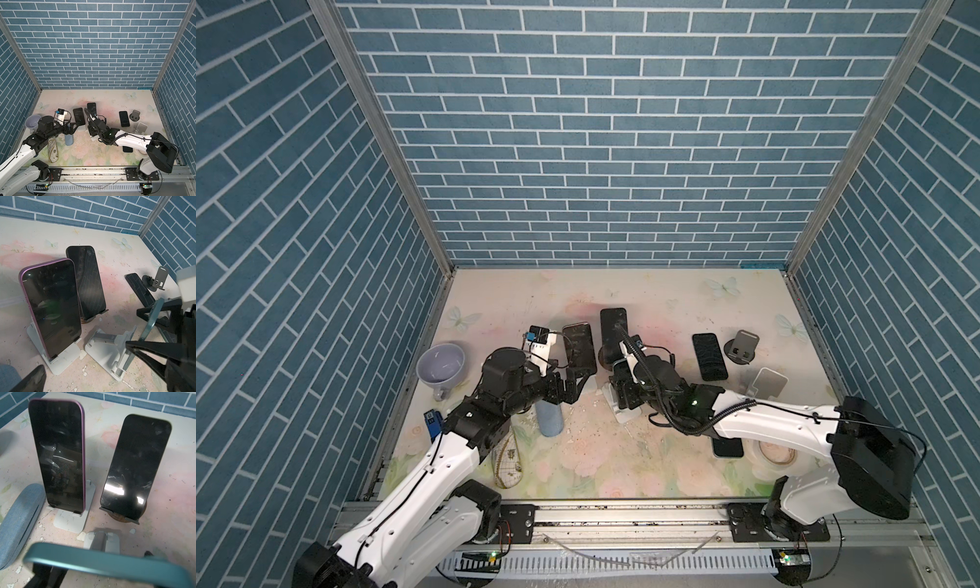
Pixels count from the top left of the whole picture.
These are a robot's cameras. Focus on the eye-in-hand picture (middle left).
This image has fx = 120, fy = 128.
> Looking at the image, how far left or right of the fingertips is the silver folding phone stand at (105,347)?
right 0.4 cm
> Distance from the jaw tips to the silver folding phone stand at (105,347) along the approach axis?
15.9 cm
